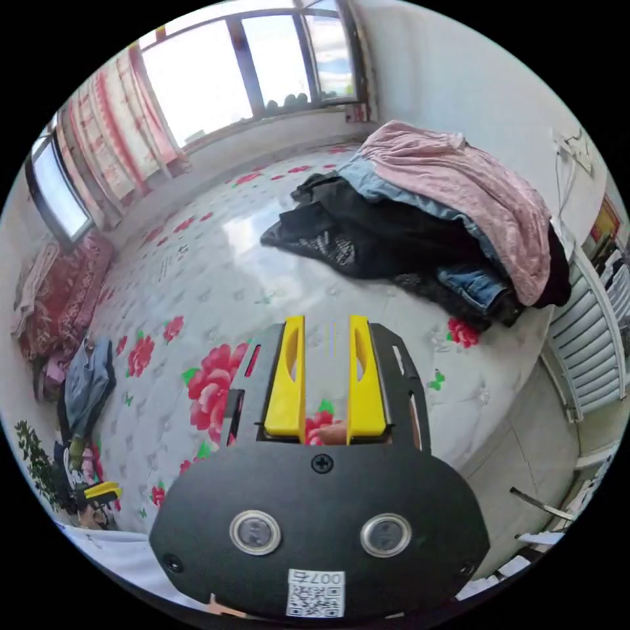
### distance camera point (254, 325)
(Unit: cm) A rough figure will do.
Looks like 38 centimeters.

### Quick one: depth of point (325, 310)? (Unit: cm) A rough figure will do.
37 centimeters, roughly.

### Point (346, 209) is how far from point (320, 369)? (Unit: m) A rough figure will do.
Roughly 0.41 meters.

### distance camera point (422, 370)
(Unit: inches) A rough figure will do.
The camera is 11 inches from point (422, 370).

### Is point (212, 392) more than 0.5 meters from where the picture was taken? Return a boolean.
false

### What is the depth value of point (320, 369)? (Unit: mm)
It's roughly 313 millimeters from the lens.

